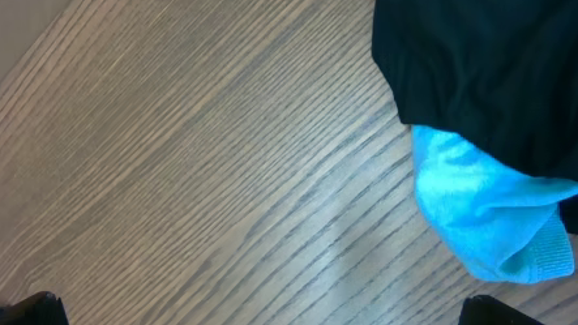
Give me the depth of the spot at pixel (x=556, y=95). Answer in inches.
That's 7.6 inches.

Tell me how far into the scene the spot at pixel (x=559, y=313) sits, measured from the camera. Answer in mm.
226 millimetres, roughly.

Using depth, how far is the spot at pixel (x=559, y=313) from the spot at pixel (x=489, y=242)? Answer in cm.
Around 5.6 centimetres.

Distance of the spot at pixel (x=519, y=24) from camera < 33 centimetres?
Yes.

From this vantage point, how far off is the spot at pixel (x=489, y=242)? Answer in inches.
8.5 inches from the camera.

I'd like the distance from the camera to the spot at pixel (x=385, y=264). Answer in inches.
10.0 inches or so.

